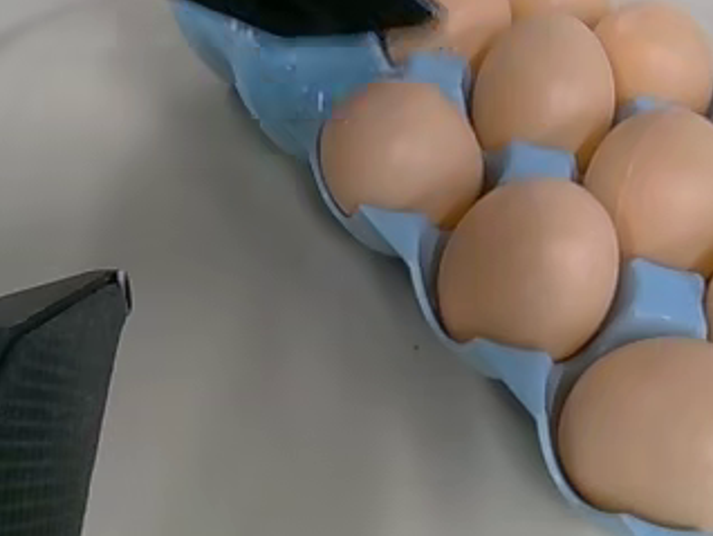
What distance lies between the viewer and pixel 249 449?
20.0 centimetres

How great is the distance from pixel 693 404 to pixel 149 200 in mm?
156

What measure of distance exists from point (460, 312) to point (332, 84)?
0.101 metres

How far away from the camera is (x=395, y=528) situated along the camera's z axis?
0.190 meters

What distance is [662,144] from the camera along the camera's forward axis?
0.725 ft

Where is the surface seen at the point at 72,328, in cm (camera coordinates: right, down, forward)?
(-2.7, 0.6, 8.6)

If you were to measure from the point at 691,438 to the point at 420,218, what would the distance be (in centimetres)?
8.0

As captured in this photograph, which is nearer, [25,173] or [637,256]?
[637,256]

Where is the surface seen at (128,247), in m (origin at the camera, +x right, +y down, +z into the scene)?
(-0.061, -0.006, 0.241)

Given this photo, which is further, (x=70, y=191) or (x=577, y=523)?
(x=70, y=191)

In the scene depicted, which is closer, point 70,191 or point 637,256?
point 637,256

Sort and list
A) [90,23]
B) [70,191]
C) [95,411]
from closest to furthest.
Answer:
[95,411], [70,191], [90,23]

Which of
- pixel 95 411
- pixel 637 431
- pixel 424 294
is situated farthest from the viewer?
pixel 424 294

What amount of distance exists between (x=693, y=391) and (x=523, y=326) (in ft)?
0.126

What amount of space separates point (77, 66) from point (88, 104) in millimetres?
22

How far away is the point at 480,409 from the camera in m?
0.214

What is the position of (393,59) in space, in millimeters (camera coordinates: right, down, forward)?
(12, -65, 271)

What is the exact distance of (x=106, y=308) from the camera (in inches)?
3.74

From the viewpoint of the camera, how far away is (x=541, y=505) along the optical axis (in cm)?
19.6

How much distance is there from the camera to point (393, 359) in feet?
0.732

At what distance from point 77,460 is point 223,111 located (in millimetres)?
210

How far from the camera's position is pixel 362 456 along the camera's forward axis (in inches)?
7.95

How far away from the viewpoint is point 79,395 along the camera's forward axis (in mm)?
88
